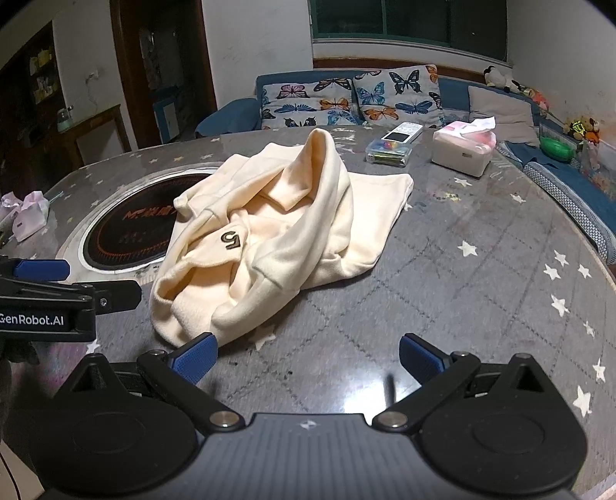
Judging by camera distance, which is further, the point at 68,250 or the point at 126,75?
the point at 126,75

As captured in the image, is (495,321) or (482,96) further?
(482,96)

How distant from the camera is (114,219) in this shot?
354 millimetres

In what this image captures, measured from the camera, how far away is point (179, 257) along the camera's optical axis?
0.674 ft

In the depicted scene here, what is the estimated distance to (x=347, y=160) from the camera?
414 millimetres

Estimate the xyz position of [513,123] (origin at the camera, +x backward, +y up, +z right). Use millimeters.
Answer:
(-1504, 1056, 1511)

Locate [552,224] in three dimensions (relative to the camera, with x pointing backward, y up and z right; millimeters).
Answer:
(-269, 55, 319)

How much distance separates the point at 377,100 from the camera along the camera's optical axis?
1.621 m

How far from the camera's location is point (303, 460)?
1.72 inches

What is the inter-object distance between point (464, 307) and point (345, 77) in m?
1.951

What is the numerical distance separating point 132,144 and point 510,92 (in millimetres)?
3298

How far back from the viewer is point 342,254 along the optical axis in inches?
9.45

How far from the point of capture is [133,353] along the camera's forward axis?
18.2 cm

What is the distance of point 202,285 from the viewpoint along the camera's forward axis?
194 mm

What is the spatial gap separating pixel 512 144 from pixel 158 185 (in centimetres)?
207.2

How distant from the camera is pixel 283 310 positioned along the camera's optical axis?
20.8 cm

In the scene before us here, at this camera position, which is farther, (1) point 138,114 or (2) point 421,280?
(1) point 138,114

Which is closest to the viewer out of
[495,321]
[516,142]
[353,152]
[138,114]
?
[495,321]

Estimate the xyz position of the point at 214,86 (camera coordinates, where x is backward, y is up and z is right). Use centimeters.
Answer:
(-180.6, 139.3, -72.8)

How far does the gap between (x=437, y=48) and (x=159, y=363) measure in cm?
292.4

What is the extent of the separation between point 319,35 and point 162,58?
244.7 centimetres

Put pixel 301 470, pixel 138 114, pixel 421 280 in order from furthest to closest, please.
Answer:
pixel 138 114
pixel 421 280
pixel 301 470

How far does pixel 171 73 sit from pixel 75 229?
4060mm
